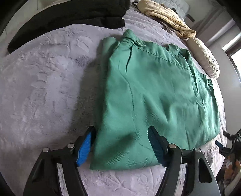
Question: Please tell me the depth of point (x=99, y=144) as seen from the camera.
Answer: Roughly 10.8 cm from the viewpoint.

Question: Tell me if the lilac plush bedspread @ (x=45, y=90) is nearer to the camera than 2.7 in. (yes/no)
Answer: no

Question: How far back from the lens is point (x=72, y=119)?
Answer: I'd estimate 12.6 cm.

